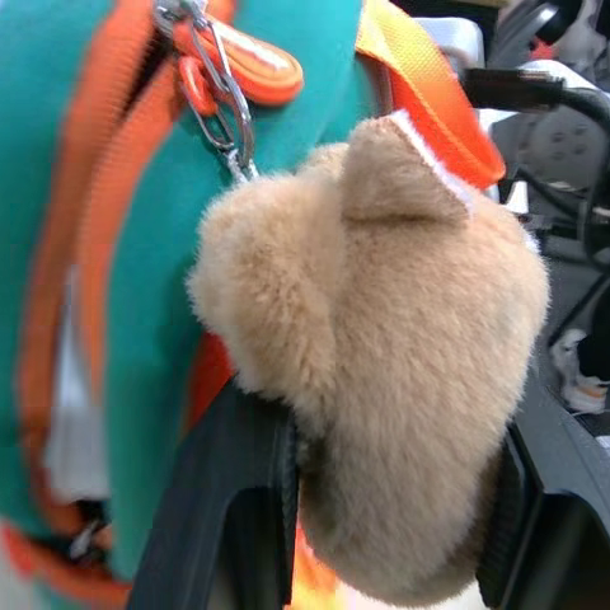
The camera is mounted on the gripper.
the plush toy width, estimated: 40 millimetres
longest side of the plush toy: 57 millimetres
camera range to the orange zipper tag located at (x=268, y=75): 94 millimetres
